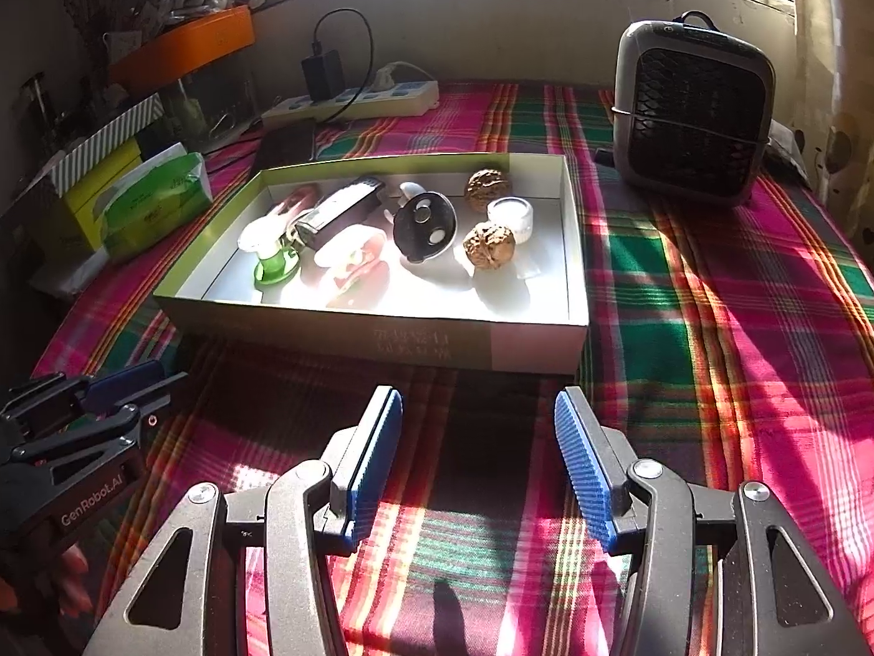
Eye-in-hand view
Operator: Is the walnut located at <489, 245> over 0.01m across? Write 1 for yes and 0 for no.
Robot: 1
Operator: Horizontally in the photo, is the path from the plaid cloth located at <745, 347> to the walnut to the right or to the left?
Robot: left
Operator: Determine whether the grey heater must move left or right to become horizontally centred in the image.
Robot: left
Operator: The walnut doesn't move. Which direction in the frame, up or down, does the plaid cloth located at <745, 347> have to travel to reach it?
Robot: up
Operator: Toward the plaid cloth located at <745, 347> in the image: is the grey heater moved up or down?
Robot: down
